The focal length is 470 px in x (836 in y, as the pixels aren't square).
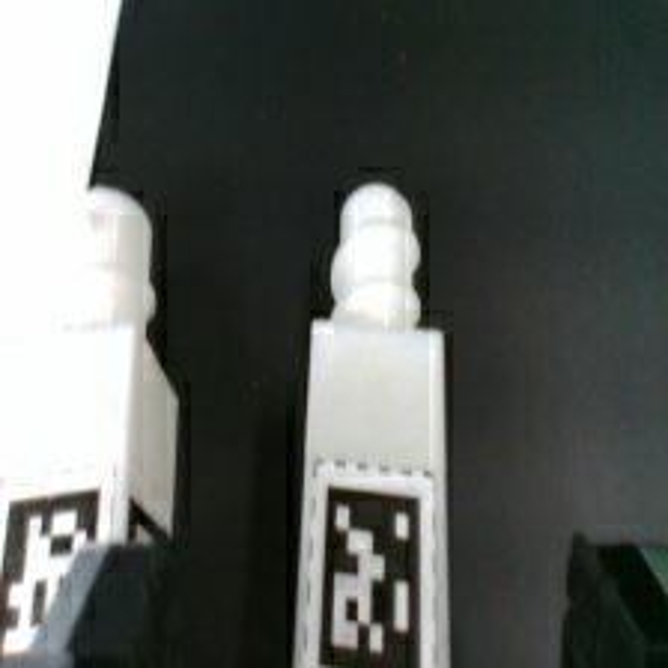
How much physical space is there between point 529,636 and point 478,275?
6.0 centimetres

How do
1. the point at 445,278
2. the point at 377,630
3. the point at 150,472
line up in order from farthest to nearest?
1. the point at 445,278
2. the point at 150,472
3. the point at 377,630

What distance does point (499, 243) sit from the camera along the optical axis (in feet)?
0.491

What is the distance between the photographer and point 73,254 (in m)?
0.120

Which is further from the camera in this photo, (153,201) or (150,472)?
(153,201)

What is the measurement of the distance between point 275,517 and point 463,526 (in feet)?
0.169

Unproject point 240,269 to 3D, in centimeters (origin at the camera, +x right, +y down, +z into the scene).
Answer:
(-3.1, -1.0, 14.8)

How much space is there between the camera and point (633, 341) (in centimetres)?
14.2

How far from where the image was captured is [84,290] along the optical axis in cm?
11.8

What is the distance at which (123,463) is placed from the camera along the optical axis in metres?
0.106

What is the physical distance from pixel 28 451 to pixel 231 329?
55 mm

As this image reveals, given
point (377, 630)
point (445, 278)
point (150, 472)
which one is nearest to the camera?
point (377, 630)

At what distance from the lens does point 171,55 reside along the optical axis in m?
0.168

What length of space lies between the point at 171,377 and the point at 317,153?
0.062 m

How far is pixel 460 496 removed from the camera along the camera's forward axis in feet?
0.431

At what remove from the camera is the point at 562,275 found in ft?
0.482

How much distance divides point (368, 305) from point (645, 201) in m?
0.102

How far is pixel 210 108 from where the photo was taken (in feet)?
0.532

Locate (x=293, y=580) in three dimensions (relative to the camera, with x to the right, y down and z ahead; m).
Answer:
(-0.012, 0.038, 0.126)

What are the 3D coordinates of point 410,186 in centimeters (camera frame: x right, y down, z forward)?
(2.3, -2.6, 15.5)

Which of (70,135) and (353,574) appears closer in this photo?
(353,574)

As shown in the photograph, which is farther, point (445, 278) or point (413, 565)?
point (445, 278)

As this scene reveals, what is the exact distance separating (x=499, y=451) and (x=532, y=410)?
0.013 metres
